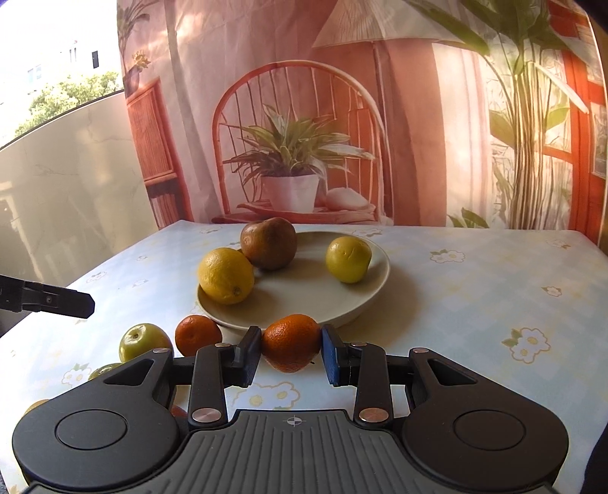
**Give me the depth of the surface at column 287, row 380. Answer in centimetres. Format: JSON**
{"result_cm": 19.2}

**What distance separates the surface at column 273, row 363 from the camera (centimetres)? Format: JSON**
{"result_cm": 13.3}

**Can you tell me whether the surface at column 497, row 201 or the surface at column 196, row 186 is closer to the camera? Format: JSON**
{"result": "surface at column 497, row 201"}

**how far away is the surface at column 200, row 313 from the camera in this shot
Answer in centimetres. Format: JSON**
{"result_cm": 28.8}

